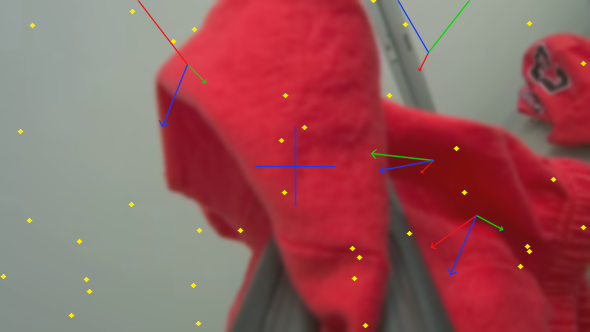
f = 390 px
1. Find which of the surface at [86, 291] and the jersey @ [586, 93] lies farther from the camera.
the surface at [86, 291]
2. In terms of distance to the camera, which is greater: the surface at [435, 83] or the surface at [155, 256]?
the surface at [435, 83]
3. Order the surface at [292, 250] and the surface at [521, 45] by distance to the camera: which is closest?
the surface at [292, 250]
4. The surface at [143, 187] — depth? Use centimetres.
51.7cm
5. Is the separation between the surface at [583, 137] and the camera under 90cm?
yes
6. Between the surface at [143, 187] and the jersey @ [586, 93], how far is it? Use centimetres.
55.2cm
